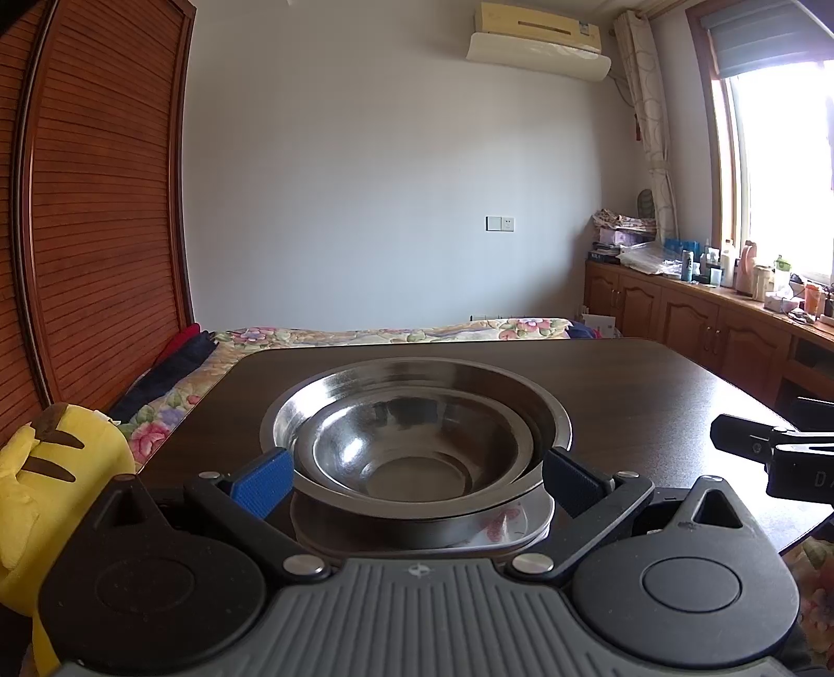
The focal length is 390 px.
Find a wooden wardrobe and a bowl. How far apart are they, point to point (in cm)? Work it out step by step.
Wooden wardrobe: at (94, 278), depth ≈ 69.3 cm
Bowl: at (397, 442), depth ≈ 26.3 cm
Difference in the image plane ≈ 83.5 cm
Depth difference = 69.3 - 26.3 = 43.0 cm
Straight-line distance = √(difference in the image plane² + depth difference²) = √(83.5² + 43.0²) = 93.9 cm
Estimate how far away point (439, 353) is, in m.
0.535
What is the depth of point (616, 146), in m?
2.028
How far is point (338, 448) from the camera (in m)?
0.242
